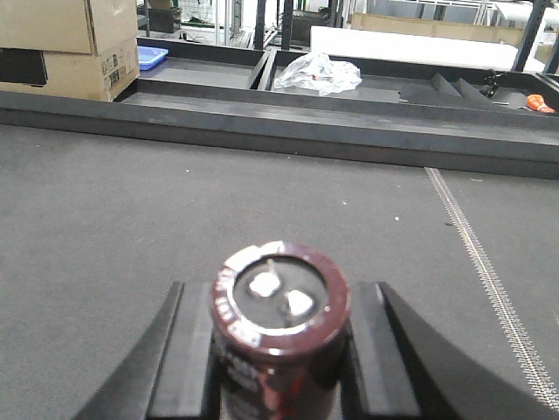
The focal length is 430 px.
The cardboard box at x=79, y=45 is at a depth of 87 cm.
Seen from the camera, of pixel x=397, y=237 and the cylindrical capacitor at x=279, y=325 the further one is pixel x=397, y=237.
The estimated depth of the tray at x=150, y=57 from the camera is 162 cm.
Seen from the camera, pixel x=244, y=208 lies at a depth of 73 cm.
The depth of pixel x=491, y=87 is 167 cm.
